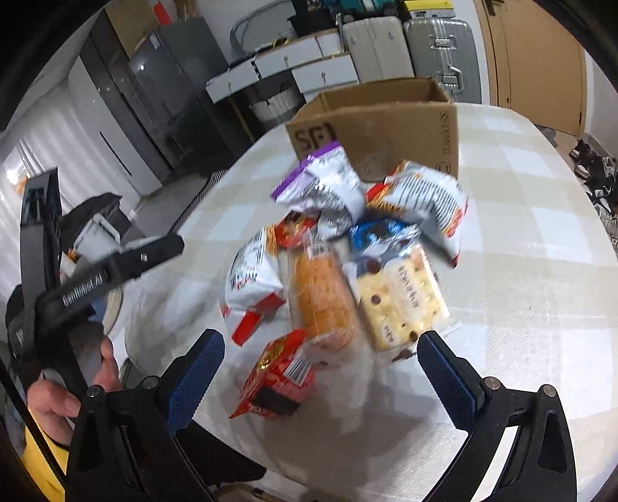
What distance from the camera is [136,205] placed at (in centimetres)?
262.4

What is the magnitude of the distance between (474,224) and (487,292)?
0.079 metres

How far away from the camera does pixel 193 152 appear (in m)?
1.829

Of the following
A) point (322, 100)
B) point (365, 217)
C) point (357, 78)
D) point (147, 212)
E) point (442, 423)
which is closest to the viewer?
point (442, 423)

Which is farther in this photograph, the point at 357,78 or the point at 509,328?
the point at 357,78

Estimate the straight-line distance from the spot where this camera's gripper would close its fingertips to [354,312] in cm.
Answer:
4.1

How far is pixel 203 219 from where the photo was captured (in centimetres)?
39.1

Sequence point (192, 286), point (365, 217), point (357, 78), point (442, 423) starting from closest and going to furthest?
point (442, 423) → point (365, 217) → point (192, 286) → point (357, 78)

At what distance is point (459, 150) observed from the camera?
0.922 feet

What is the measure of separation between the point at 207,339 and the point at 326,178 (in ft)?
0.525

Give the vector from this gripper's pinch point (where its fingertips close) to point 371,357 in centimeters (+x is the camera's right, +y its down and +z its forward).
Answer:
(3.8, 3.1, 3.8)

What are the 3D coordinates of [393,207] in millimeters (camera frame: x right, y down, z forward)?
(60, -49, 183)

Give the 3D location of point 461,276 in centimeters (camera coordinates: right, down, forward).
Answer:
(12.2, 0.7, 17.9)

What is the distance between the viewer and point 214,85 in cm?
114.6

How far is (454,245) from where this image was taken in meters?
0.176

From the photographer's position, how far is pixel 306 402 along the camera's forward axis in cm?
16.0

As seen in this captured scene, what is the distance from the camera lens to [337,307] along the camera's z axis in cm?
15.5

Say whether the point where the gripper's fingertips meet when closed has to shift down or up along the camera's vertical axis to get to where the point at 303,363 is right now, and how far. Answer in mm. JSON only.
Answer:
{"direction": "down", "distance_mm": 25}

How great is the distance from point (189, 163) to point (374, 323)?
250.9 cm

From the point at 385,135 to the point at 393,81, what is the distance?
6.34 inches

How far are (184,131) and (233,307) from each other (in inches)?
88.34

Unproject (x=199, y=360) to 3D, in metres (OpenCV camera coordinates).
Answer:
(-0.047, 0.036, 0.079)

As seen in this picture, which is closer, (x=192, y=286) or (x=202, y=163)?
(x=192, y=286)

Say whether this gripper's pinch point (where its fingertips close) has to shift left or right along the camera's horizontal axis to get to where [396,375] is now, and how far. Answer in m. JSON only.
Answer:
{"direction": "right", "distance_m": 0.054}

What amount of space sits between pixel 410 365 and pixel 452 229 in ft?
0.376

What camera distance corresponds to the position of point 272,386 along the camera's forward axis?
0.129 meters

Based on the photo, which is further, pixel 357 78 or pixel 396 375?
pixel 357 78
